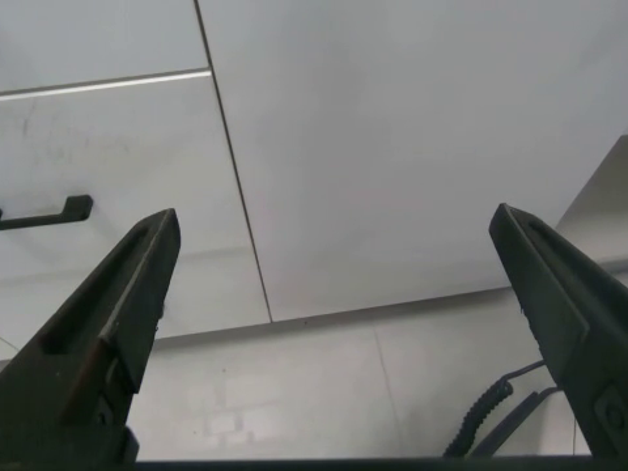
[request] Estimate the camera's range to pixel (5, 244). Give it in mm. Roughly is fine.
[reply] 414 mm
[request] Estimate the camera's range to pixel (365, 162). Give it in mm. Roughly is fine.
[reply] 413 mm
[request] Estimate the camera's range to pixel (169, 401). Give it in mm. Roughly is fine.
[reply] 687 mm
[request] Estimate the camera's range to pixel (559, 441). Give it in mm. Roughly is fine.
[reply] 658 mm
[request] Estimate the camera's range to pixel (30, 415). Give it in mm. Roughly is fine.
[reply] 65 mm
[request] Estimate the camera's range to pixel (84, 336). Give it in mm. Roughly is fine.
[reply] 80 mm
[request] I'd like the distance from the camera to pixel (442, 255). Give it in mm. Roughly is fine.
[reply] 587 mm
